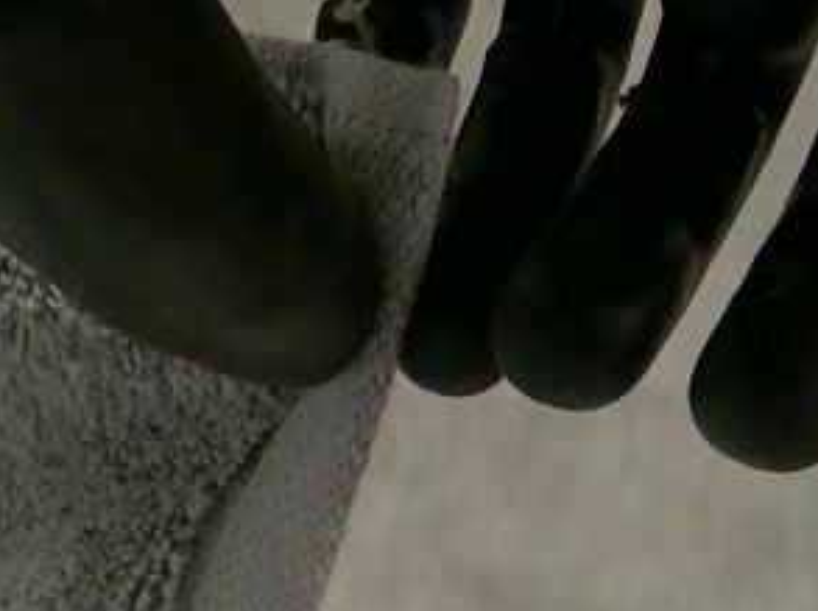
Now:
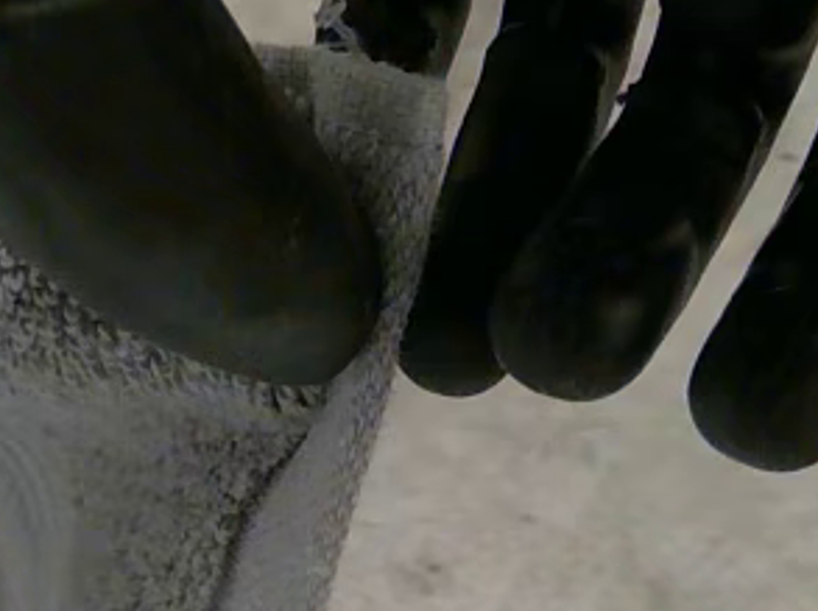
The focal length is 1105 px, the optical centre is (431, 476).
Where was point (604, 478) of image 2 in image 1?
[411, 483]
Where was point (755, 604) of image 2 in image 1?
[583, 574]
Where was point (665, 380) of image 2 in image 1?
hidden
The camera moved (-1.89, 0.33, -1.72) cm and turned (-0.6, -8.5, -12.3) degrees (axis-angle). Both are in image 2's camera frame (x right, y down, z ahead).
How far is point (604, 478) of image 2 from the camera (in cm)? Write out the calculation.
Same point in image 1: (411, 483)
Lens distortion: small
With the camera's turn undone = (411, 483) rotated by (0.6, 8.5, 12.3) degrees = (575, 485)
Shift in x = 575 - 604 = -29 px
Pixels from centre = 575 - 431 = 144 px
Depth = (focal length × move right - pixels from centre × move ahead) / shift = (1105 × (-1.89) - 144 × (-1.72)) / (-29) = (-2088.45 - (-247.68)) / (-29) = -1840.77 / (-29) = 63.5 cm
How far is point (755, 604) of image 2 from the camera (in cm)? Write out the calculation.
Same point in image 1: (583, 574)
Lens distortion: small
With the camera's turn undone = (583, 574) rotated by (0.6, 8.5, 12.3) degrees = (729, 614)
Shift in x = 729 - 755 = -26 px
Pixels from centre = 729 - 431 = 298 px
Depth = (focal length × move right - pixels from centre × move ahead) / shift = (1105 × (-1.89) - 298 × (-1.72)) / (-26) = (-2088.45 - (-512.56)) / (-26) = -1575.89 / (-26) = 60.6 cm
